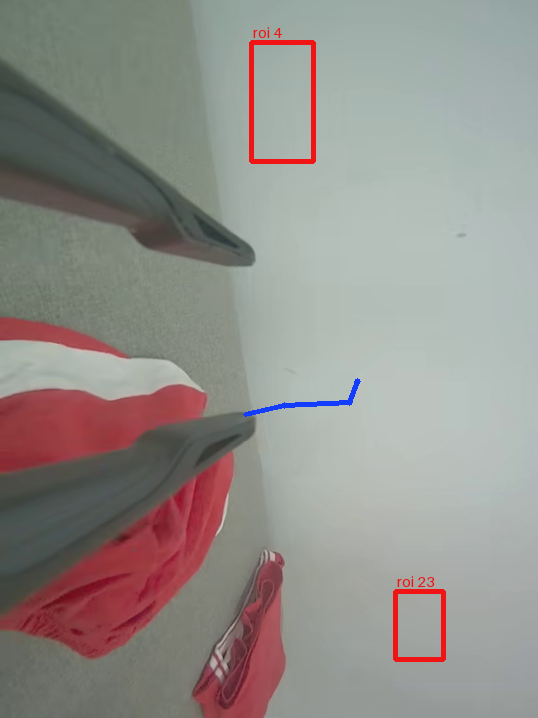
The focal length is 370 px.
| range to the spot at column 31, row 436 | 173 millimetres |
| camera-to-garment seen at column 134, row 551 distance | 161 millimetres |
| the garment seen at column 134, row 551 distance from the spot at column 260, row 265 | 444 millimetres |
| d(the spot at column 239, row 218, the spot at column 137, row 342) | 328 millimetres |
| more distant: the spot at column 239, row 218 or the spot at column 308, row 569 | the spot at column 308, row 569 |
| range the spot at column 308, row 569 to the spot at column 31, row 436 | 703 millimetres |
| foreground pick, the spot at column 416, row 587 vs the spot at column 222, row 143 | the spot at column 222, row 143 |
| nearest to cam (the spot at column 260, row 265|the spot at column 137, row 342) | the spot at column 137, row 342 |
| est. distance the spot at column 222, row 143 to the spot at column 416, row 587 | 780 millimetres |
